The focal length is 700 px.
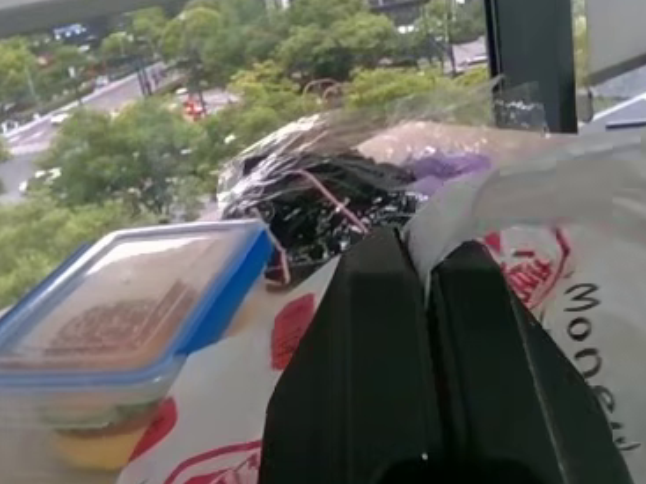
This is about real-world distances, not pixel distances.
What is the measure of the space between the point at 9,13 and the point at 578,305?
693 mm

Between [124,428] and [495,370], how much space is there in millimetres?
312

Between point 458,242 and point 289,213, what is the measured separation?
439 mm

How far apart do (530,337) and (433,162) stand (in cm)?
55.1

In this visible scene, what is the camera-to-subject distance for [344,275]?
81mm

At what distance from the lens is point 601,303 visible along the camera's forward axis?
0.101 metres

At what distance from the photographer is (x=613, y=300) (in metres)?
0.101

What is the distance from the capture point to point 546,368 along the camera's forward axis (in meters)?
0.069

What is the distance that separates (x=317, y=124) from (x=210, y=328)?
371 millimetres

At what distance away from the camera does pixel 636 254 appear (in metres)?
0.105

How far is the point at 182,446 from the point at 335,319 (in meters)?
0.072

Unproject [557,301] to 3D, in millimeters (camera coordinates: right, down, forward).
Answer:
(34, 9, 103)

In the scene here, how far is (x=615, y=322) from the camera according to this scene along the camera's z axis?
99mm

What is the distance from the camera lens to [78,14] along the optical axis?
69.7cm

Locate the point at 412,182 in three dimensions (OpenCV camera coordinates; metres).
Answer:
(0.076, -0.049, 0.584)

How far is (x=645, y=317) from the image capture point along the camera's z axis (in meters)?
0.100

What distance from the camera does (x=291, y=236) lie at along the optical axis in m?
0.518

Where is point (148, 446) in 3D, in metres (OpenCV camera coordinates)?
(-0.035, 0.041, 0.145)
